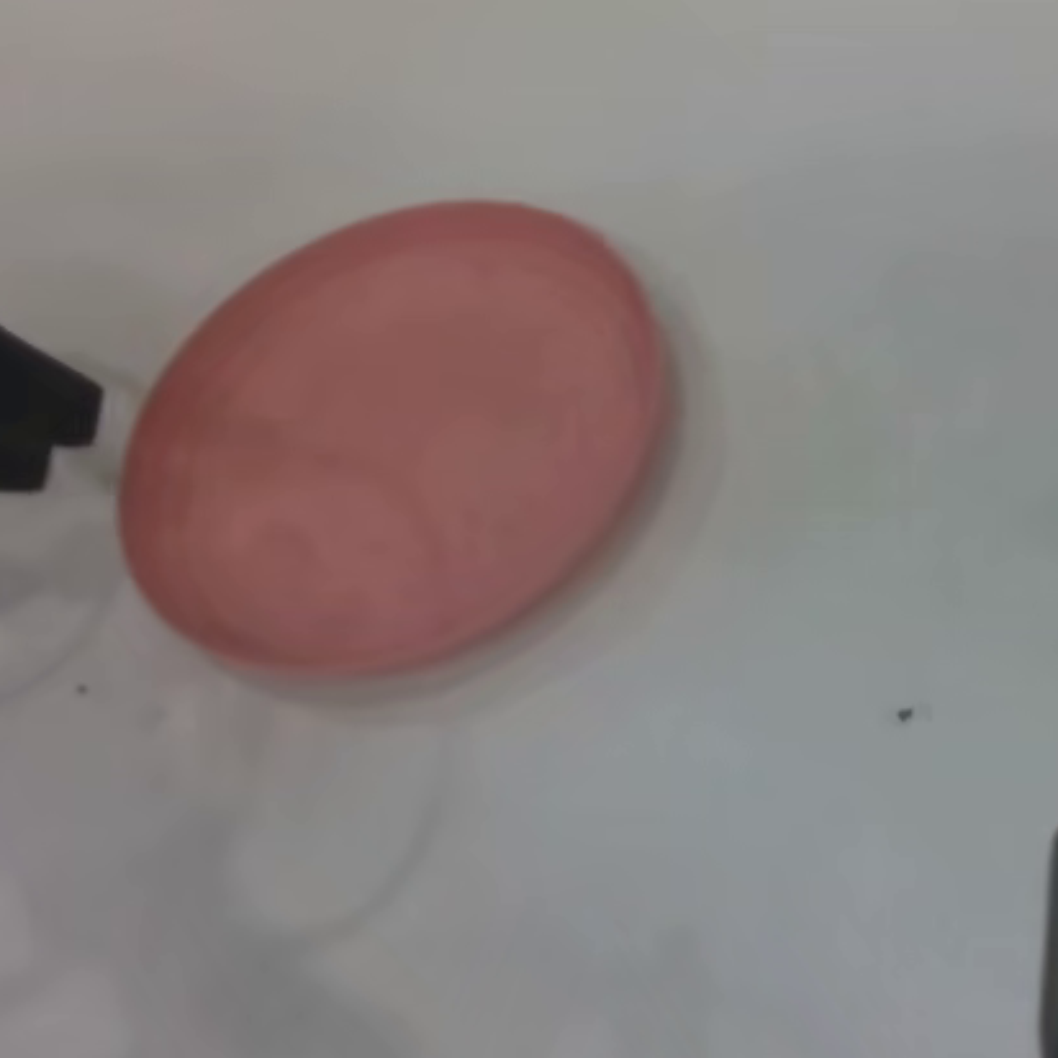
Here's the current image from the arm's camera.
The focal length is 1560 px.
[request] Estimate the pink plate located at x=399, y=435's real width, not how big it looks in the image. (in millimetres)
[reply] 205
